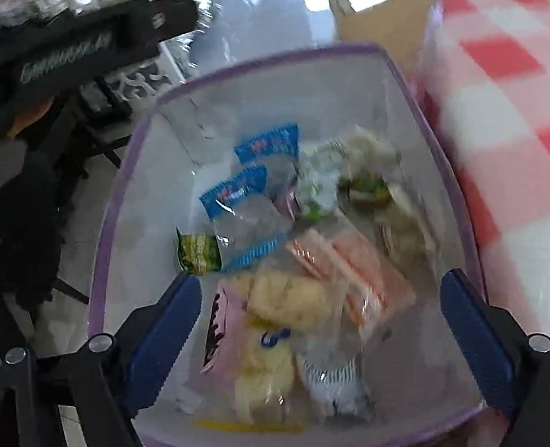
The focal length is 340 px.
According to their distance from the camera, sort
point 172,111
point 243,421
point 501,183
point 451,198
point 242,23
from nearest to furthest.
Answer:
point 501,183
point 451,198
point 243,421
point 172,111
point 242,23

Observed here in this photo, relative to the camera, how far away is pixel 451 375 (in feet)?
0.696

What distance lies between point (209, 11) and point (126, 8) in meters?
2.542

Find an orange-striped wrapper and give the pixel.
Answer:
(358,269)

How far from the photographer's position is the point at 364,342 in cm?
23.5

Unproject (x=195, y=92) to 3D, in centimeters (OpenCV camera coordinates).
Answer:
(-8.8, -13.7, 33.4)

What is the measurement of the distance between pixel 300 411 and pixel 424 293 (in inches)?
5.46

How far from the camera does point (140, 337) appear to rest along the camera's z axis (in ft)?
0.265

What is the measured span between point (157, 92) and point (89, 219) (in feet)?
2.621

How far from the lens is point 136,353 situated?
7.6 centimetres

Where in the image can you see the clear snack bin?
(140, 128)

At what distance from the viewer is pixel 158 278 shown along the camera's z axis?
0.311 m

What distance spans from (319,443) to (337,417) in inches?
1.72

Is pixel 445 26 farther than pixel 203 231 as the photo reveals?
No

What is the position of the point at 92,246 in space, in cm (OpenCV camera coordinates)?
(-84.1, 12.7, 138.3)

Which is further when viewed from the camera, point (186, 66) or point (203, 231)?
point (186, 66)

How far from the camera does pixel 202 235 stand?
1.101ft

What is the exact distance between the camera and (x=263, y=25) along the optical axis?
1.947 metres

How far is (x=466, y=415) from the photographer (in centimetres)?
12.6
